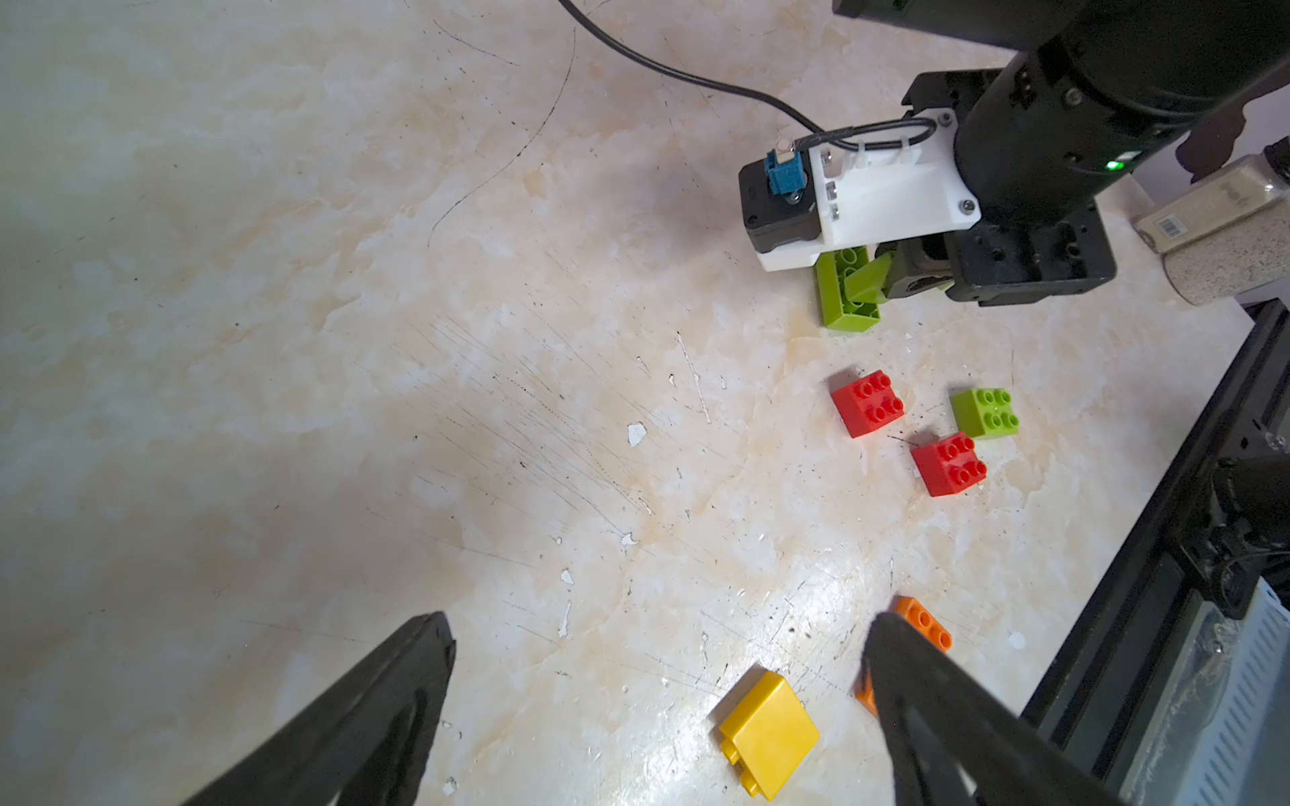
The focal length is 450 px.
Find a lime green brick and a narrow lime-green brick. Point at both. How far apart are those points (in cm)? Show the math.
Lime green brick: at (848, 275), depth ≈ 30.5 cm
Narrow lime-green brick: at (983, 407), depth ≈ 31.5 cm
Offset across the image ≈ 12.9 cm
Depth offset = 31.5 − 30.5 = 1.0 cm
Straight-line distance = √(offset across the image² + depth offset²) = √(12.9² + 1.0²) = 12.9 cm
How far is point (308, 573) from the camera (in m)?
0.201
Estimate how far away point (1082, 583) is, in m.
0.314
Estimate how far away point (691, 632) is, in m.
0.237
